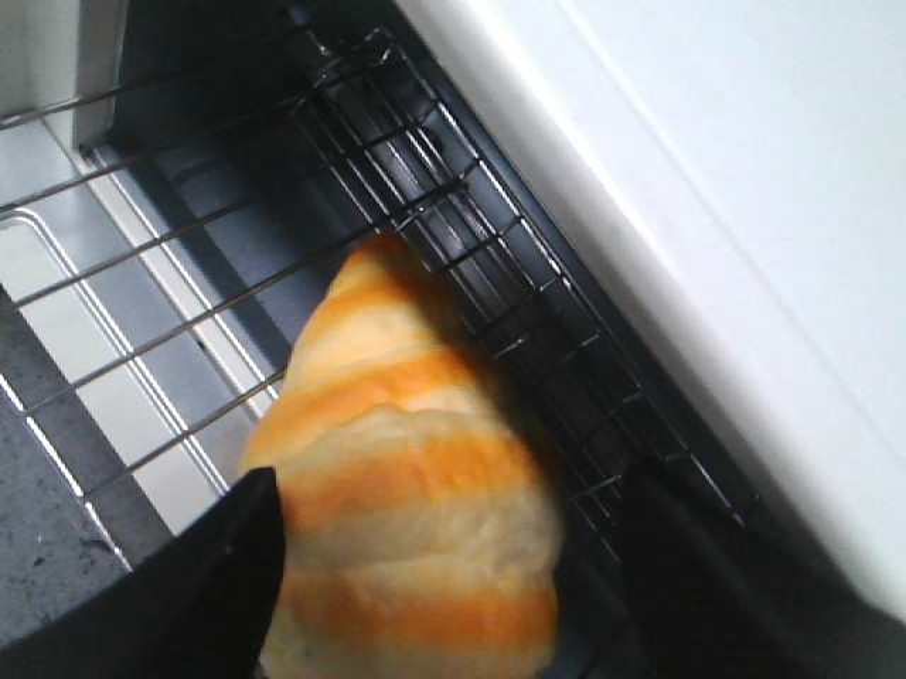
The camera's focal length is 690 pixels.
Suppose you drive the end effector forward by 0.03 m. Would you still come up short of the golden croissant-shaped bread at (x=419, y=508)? No
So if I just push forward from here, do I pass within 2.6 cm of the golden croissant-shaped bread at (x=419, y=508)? Yes
